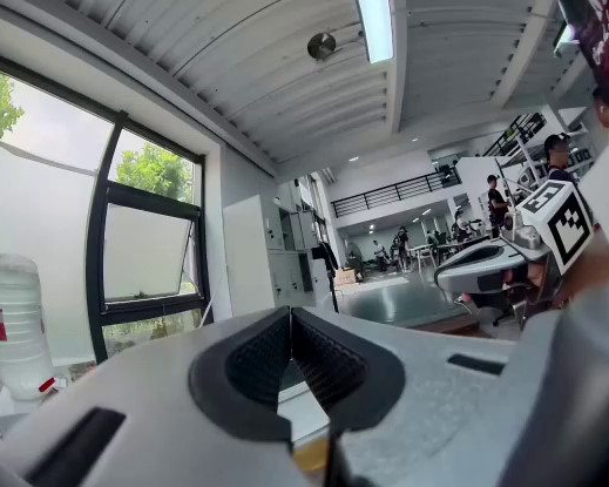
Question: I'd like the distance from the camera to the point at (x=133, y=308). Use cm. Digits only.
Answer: 84.9

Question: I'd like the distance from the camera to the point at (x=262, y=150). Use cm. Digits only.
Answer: 226.4

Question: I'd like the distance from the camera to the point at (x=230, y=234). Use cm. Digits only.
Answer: 142.4

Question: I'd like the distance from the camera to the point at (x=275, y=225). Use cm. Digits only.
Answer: 149.2

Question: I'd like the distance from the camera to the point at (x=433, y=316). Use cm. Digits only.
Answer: 200.4

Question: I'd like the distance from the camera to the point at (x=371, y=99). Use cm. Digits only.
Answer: 161.1

